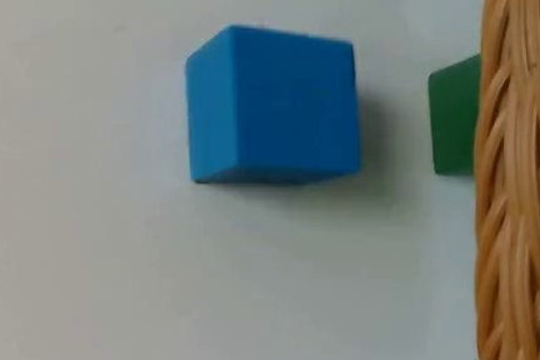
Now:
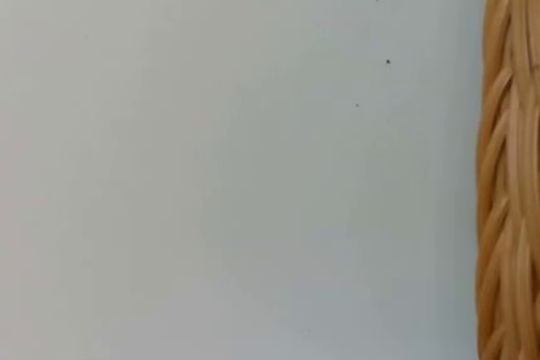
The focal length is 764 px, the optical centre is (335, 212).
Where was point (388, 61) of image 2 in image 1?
out of view
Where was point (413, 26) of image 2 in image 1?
out of view
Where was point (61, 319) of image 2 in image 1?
out of view
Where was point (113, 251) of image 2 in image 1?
out of view
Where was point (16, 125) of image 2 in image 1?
out of view
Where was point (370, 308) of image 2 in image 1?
out of view
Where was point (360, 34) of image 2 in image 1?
out of view
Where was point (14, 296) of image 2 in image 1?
out of view
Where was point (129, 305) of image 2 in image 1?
out of view
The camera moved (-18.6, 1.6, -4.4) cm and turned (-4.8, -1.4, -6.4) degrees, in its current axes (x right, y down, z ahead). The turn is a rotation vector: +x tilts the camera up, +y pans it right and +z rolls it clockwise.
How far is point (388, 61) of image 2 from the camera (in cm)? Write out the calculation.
In image 1: out of view, so can't triangulate
Estimated depth ≈ 29.8 cm
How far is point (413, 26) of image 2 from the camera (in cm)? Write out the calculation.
In image 1: out of view, so can't triangulate
Estimated depth ≈ 30.1 cm
